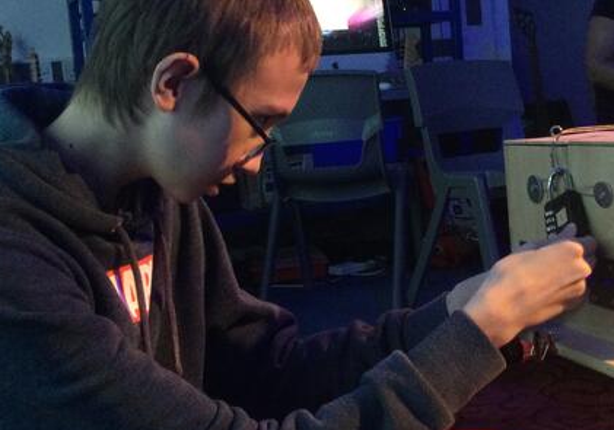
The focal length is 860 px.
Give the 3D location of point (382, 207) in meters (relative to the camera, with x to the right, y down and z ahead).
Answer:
(0.36, -0.04, 4.10)

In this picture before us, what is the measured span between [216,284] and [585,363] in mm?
407

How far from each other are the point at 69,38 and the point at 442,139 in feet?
5.87

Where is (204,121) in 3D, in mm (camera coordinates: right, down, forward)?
(-88, -81, 745)

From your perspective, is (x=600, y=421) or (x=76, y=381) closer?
(x=76, y=381)

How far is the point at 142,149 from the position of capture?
0.78m

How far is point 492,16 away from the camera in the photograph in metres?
4.33

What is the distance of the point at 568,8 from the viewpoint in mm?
4673

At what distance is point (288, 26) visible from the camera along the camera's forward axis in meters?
0.75

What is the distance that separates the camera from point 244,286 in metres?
3.66

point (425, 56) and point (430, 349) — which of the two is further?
point (425, 56)

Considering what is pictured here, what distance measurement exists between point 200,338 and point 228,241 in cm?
309

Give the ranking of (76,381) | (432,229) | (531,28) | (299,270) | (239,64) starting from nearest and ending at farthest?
(76,381)
(239,64)
(432,229)
(299,270)
(531,28)

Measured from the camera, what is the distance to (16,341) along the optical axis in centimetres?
62

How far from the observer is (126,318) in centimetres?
77

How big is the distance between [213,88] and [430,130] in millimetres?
2167

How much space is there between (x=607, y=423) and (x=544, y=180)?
271mm

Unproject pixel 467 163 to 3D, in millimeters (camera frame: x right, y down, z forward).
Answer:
(564, -179, 2980)

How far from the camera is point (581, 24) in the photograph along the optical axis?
4.72 m

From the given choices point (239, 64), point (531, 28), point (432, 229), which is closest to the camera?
point (239, 64)

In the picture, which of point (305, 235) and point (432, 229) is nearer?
point (432, 229)

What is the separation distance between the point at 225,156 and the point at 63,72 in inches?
137

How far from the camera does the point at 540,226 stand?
94 cm
